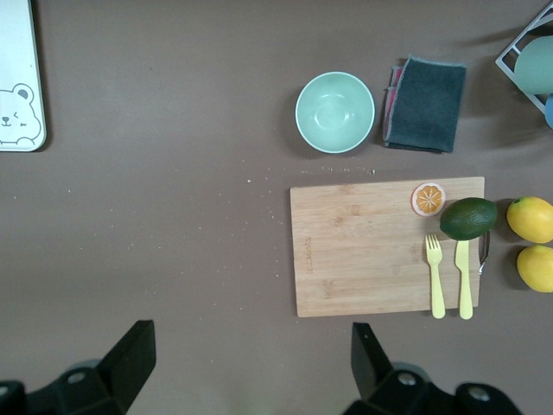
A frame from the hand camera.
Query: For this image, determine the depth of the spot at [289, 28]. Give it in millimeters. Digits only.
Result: 536
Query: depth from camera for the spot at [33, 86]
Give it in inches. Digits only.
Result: 21.8
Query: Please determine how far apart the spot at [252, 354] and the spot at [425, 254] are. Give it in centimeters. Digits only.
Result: 37.0
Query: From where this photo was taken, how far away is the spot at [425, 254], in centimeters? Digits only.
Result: 58.2
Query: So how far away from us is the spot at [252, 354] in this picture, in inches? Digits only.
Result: 25.2
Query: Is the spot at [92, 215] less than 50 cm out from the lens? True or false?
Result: False
